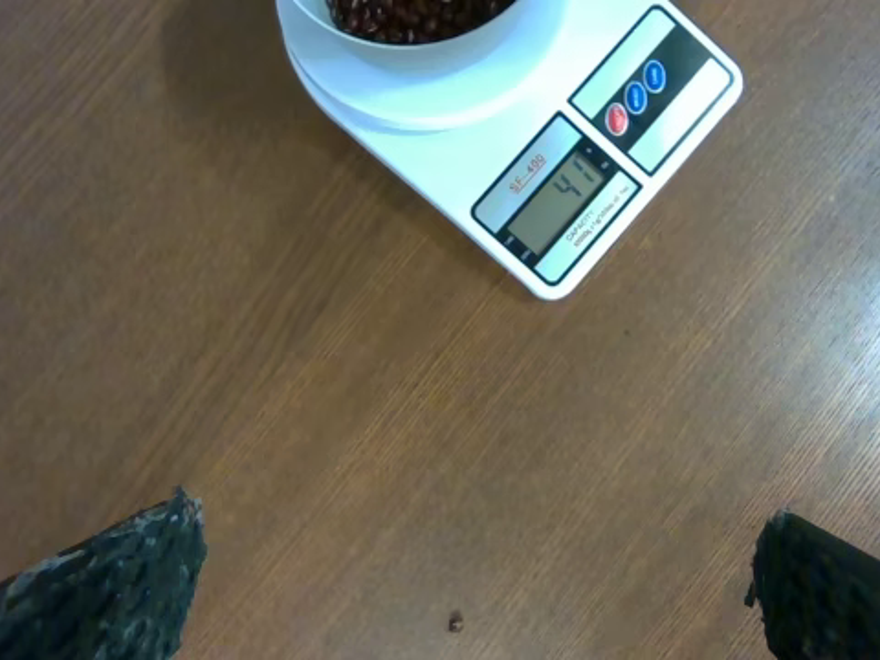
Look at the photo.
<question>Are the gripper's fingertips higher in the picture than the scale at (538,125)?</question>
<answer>no</answer>
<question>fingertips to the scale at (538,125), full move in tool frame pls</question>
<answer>2.4 cm to the right, 3.5 cm up, 23.2 cm forward</answer>
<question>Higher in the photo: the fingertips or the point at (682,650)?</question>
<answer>the fingertips</answer>
